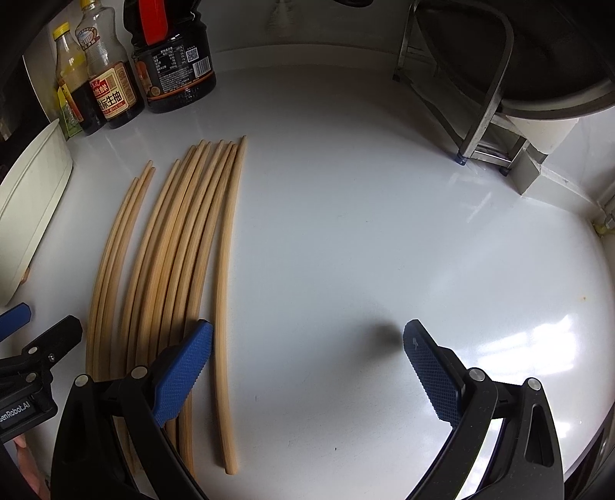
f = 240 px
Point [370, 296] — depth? about 12.5 cm
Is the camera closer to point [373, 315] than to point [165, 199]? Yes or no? yes
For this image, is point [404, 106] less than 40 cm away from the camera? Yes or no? yes
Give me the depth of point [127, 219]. about 14.0 cm
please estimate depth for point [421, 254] about 13.7 cm
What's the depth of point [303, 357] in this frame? about 11.0 cm
